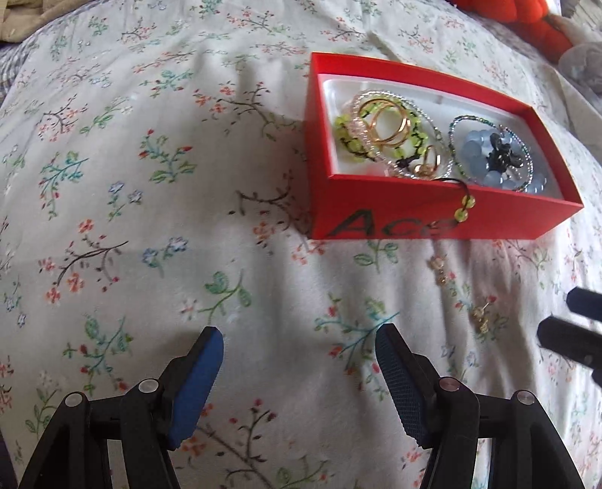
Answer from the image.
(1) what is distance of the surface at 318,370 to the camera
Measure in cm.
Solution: 11.9
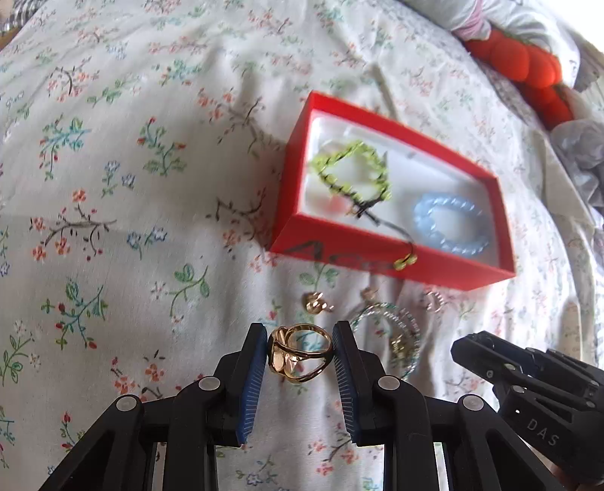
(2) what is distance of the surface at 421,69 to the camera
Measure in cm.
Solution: 32.4
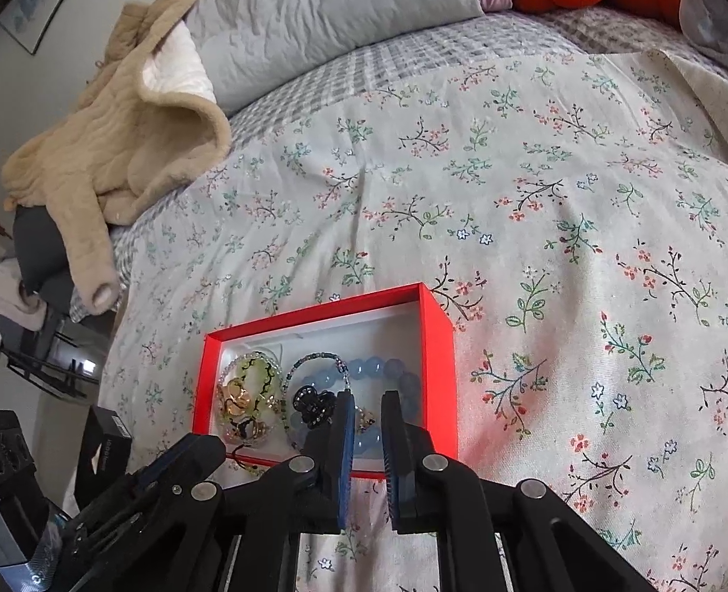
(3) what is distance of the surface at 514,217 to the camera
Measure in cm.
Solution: 21.1
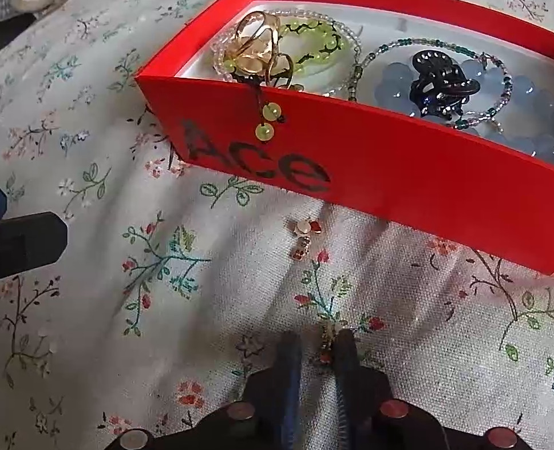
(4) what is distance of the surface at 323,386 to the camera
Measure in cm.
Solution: 11.1
